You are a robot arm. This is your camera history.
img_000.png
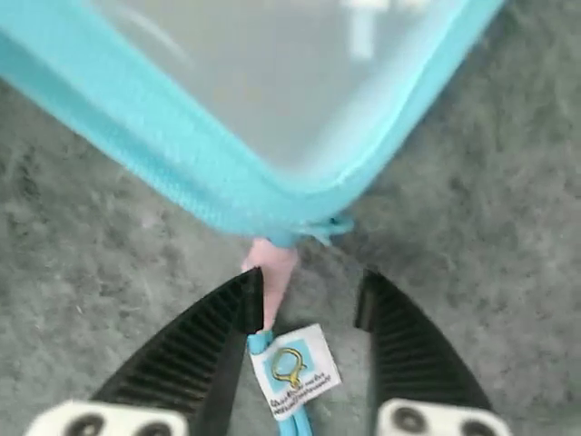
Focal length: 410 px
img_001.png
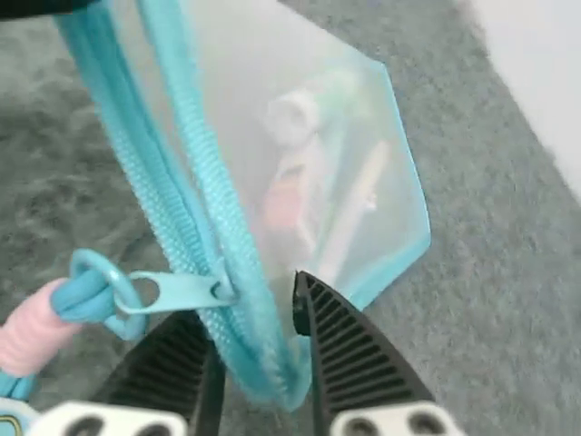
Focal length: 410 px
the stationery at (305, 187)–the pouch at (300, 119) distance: 3.9 centimeters
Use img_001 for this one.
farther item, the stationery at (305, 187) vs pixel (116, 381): the stationery at (305, 187)
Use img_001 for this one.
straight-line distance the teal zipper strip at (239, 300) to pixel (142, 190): 3.3 centimeters
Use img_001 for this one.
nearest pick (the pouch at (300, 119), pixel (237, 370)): pixel (237, 370)
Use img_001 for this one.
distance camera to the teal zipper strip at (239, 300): 9.4 centimeters
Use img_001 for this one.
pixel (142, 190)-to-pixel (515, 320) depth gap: 18.7 centimeters
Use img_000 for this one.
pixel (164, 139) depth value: 7.3 centimeters
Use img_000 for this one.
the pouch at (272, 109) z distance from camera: 13.8 centimeters
